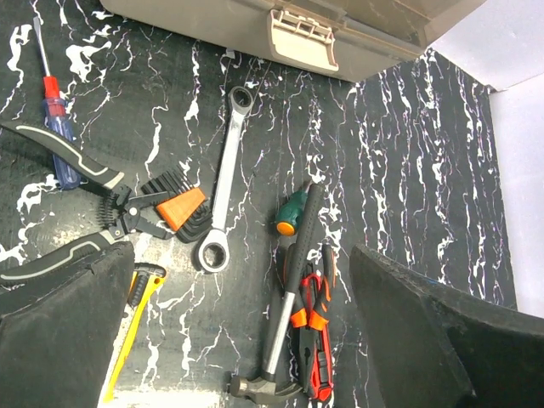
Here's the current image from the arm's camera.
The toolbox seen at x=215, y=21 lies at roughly 40.2 cm from the camera.
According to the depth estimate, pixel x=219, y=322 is 38.0 cm from the camera.
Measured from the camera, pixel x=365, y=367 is 48.5 cm away.
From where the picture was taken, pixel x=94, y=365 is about 10.9 cm away.
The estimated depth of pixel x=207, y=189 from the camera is 40.7 cm.
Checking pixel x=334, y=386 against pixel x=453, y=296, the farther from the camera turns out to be pixel x=334, y=386.
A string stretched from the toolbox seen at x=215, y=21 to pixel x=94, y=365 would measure 38.6 cm.
